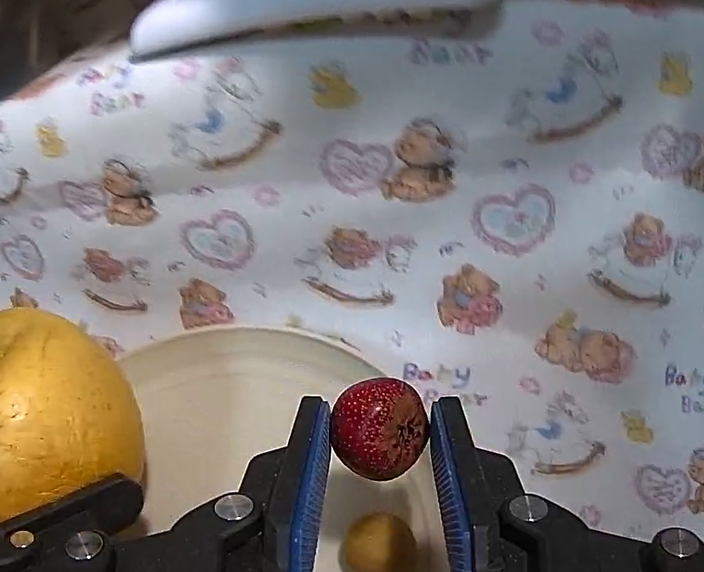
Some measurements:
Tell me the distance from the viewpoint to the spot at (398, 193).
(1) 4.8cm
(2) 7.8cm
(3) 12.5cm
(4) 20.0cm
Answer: (4)
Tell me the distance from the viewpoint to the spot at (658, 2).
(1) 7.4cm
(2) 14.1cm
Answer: (2)
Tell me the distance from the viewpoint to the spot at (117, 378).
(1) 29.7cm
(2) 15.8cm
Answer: (2)
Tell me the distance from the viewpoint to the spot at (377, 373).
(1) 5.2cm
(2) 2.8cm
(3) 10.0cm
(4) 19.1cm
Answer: (4)
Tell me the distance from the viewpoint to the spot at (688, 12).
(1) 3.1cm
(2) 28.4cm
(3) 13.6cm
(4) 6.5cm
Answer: (3)
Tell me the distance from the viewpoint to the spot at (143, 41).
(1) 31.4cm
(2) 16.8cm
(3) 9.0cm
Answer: (2)
